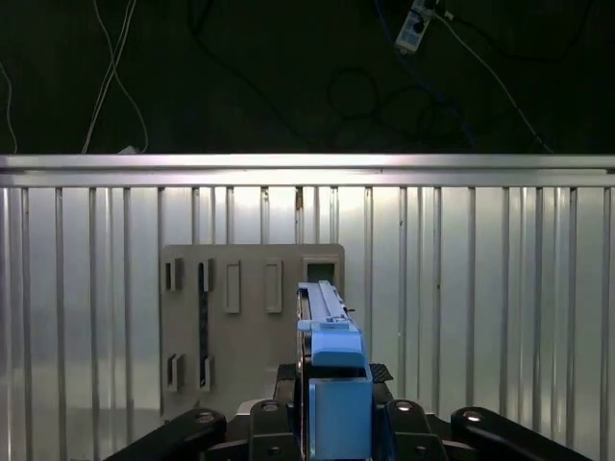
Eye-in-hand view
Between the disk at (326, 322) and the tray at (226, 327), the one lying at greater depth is the tray.
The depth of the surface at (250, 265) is 418 mm.
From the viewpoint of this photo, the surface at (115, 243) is 426 mm away.
